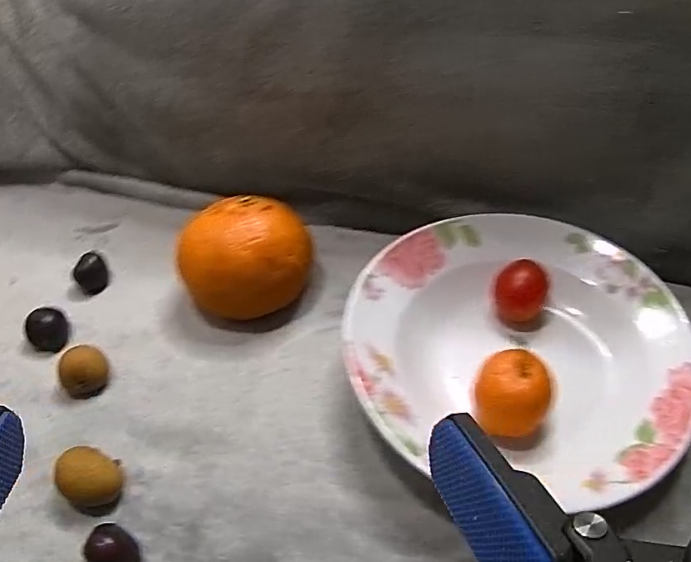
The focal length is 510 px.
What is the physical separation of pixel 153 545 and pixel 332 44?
10.05 inches

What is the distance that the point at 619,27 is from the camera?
0.214m

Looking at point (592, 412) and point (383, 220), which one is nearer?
point (592, 412)

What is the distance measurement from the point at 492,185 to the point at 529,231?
34mm

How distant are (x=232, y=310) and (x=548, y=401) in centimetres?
15.8

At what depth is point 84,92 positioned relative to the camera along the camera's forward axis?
0.326 m

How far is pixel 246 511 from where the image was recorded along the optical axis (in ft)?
0.622

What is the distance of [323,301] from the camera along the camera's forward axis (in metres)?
0.285

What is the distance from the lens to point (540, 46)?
233 millimetres

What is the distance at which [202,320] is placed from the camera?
273 millimetres

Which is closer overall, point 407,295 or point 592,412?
point 592,412

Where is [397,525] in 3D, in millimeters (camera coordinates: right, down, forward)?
(24, 95, 186)

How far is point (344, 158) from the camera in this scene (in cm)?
30.2

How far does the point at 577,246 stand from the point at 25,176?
452mm

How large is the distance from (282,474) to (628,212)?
0.243m

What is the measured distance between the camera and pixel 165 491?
19.4 cm

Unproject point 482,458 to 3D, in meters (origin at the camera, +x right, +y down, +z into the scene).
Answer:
(0.029, 0.035, 0.097)

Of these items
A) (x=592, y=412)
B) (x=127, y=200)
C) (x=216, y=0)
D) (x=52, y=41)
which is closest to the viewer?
(x=592, y=412)

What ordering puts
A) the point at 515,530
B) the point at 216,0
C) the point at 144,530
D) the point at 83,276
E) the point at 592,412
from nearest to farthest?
the point at 515,530 < the point at 144,530 < the point at 592,412 < the point at 216,0 < the point at 83,276

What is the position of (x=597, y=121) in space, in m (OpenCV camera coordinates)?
(0.142, -0.083, 0.249)

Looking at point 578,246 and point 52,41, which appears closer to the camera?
point 578,246

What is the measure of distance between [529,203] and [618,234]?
2.46 inches

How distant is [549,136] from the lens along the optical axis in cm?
26.2
